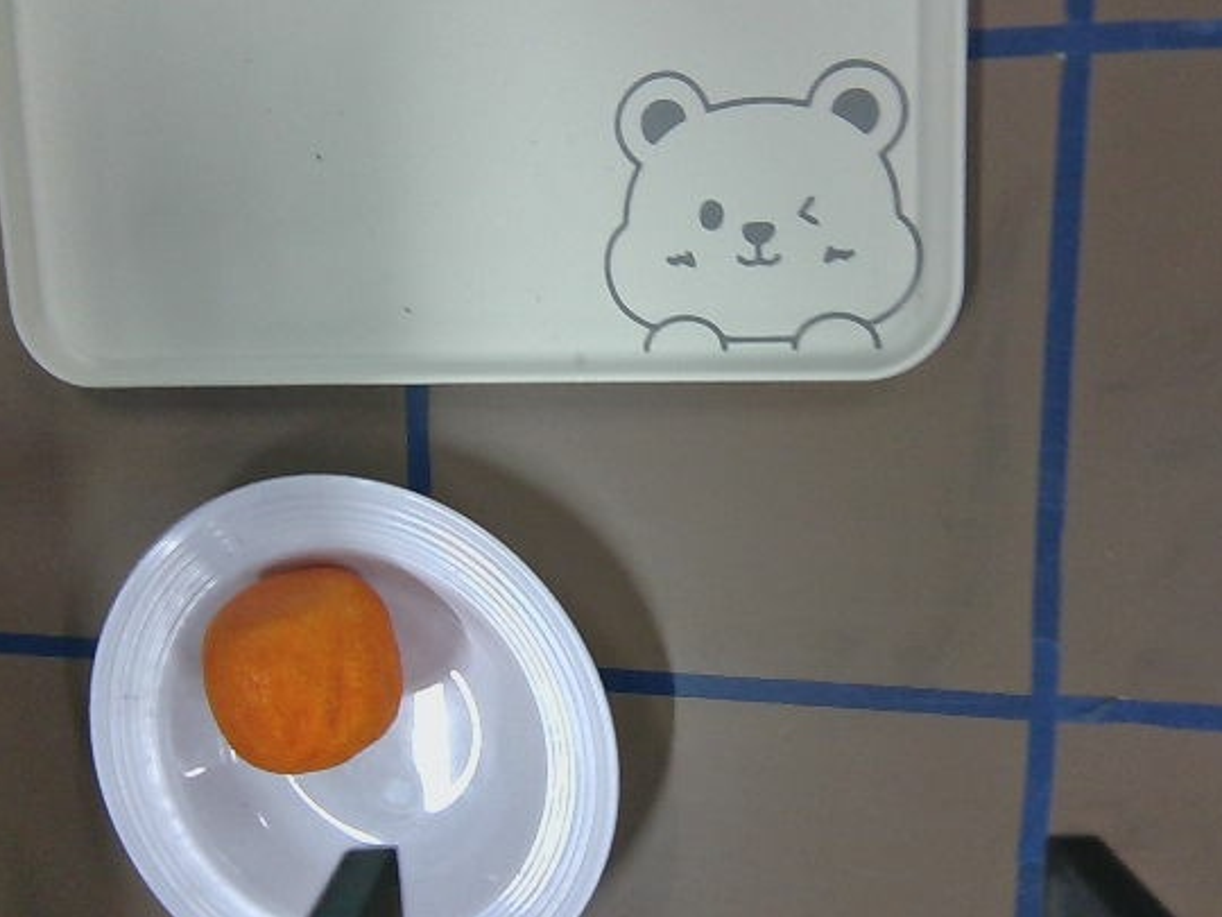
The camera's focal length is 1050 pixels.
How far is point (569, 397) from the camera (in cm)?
40.9
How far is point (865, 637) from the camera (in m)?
0.402
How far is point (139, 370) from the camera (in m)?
0.438
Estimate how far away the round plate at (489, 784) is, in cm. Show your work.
Real span ≈ 22.2 cm
Edges: (93, 682), (617, 797)
Span in pixels = √((617 − 93)² + (797 − 682)²) = 536 px
Depth = focal length × real span / span in pixels = 1050 × 22.2 / 536 = 43.5 cm
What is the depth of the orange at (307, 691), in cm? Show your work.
Real span ≈ 7.9 cm
Edges: (277, 571), (326, 766)
Span in pixels = √((326 − 277)² + (766 − 571)²) = 201 px
Depth = focal length × real span / span in pixels = 1050 × 7.9 / 201 = 41.3 cm
